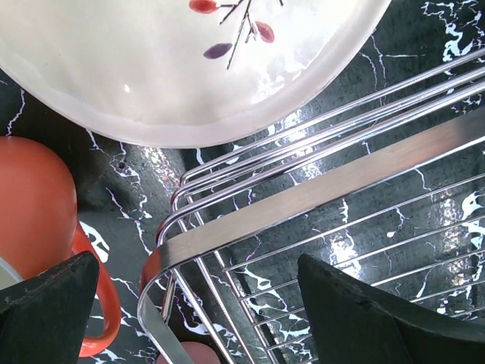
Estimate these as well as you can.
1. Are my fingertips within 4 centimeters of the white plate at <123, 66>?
nope
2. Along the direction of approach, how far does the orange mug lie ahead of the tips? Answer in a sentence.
The approach depth from the fingertips to the orange mug is about 0.9 centimeters.
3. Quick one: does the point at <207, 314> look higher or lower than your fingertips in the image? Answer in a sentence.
The point at <207, 314> is lower in the image.
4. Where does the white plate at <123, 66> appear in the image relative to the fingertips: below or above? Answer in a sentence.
The white plate at <123, 66> appears above the fingertips in the image.
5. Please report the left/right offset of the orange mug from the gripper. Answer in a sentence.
The left-right offset of the orange mug with respect to the end effector is 7.5 centimeters to the left.
